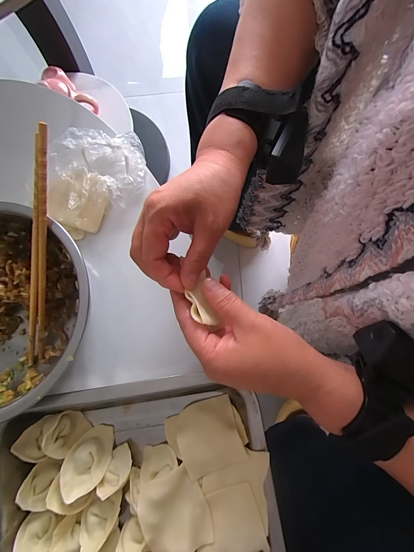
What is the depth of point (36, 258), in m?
0.26
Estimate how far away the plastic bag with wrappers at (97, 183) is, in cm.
32.4
